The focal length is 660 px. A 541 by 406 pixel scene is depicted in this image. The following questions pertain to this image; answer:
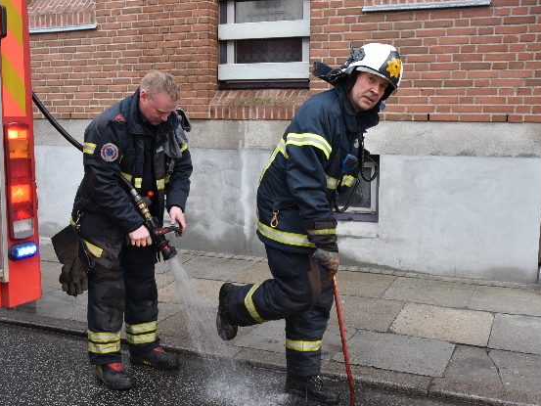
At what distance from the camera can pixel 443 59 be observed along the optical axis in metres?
6.09

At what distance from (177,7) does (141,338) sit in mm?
4069

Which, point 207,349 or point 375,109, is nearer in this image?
point 375,109

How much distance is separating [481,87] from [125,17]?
3907 mm

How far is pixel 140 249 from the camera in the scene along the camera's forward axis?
4215mm

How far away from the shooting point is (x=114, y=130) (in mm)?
3825

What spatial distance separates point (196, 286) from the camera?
6110 millimetres

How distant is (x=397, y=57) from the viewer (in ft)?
11.4

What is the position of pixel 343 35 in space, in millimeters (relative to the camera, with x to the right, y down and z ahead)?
(708, -1615, 6430)

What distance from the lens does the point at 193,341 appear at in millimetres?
4682

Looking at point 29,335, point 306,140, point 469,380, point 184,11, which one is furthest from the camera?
point 184,11

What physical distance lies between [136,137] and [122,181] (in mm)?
272

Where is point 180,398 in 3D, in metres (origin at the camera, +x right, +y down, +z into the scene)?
(-0.53, 1.14, 3.87)

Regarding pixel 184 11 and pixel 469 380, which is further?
pixel 184 11

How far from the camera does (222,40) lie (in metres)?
7.29

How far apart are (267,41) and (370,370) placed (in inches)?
163

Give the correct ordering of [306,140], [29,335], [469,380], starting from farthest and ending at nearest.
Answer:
[29,335] → [469,380] → [306,140]

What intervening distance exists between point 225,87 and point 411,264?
2.82 meters

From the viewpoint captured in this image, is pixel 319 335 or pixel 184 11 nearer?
pixel 319 335

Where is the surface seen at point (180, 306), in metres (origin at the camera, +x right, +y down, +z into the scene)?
(-0.75, 0.86, 5.50)

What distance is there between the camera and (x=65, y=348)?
15.4ft

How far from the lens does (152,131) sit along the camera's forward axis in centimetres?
398

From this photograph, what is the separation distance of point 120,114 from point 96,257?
2.80 ft
